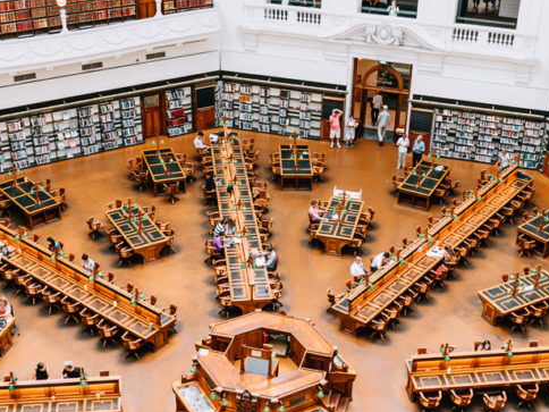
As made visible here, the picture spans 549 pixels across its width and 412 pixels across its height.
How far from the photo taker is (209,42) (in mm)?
28406

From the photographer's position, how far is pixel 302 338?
1851cm

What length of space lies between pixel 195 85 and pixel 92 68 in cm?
345

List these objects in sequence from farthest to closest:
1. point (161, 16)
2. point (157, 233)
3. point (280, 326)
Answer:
point (161, 16)
point (157, 233)
point (280, 326)

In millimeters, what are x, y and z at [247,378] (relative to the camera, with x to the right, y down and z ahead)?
(-521, 3384, 17360)

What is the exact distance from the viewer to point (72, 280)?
21.0 metres

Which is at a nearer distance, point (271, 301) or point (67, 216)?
point (271, 301)

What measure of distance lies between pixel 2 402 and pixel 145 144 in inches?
496

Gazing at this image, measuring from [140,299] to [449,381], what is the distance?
23.3ft

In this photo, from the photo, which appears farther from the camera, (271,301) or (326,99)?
(326,99)

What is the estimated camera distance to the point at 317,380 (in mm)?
17289

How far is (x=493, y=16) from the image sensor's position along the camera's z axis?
2896 cm

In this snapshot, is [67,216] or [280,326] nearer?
[280,326]

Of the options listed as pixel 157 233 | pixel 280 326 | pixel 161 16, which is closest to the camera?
pixel 280 326

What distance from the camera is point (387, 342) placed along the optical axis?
20139mm

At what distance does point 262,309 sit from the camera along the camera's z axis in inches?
806

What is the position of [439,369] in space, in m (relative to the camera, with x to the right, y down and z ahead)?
(3.44, 3.40, 18.37)

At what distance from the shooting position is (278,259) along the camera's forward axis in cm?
2289

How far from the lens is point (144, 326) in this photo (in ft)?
64.2

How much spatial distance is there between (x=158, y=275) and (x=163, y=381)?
13.1ft

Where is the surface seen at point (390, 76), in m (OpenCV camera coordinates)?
(3.83, -4.26, 29.25)

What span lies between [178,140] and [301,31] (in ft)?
17.4

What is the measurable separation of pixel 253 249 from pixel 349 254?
2797mm
